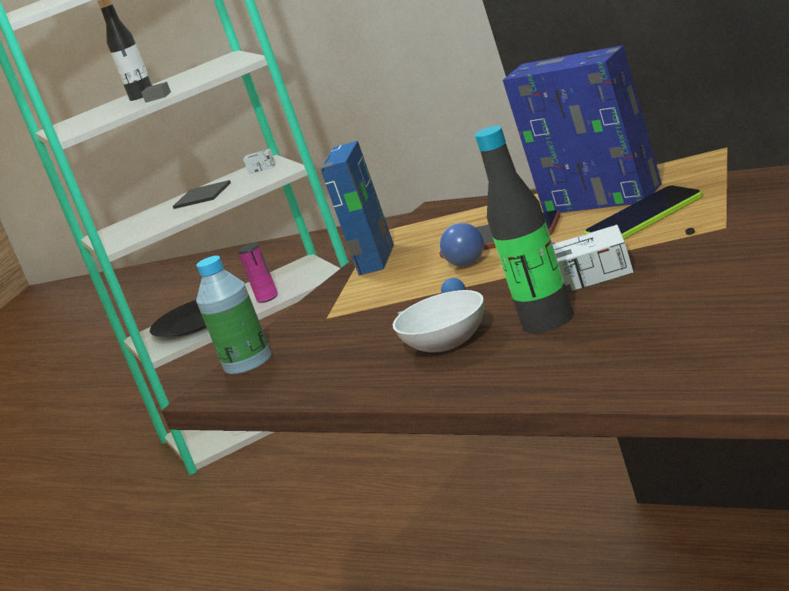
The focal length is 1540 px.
- Which of the point at [361, 140] and the box at [583, 131] is at the greater distance from the camera?
= point at [361, 140]
- What depth would a depth sensor at the camera report for the point at [667, 306]? Report lengths in feet. Leave out the unit.
= 5.4
- the depth at the bottle at [522, 240]? Report lengths in feet. Leave out the unit.
= 5.5
- Give me the direct distance from the box at [583, 131] to the bottle at [522, 240]. Report lengths in feet. Leave out the unit.
= 1.2
- From where this photo was taken, how far away is the point at [287, 24]? Report lengths in feet. Leave out the unit.
= 15.4
- How far is the point at [632, 146] to the point at [484, 233]? Report lengths in feet. Leave out the unit.
= 0.8
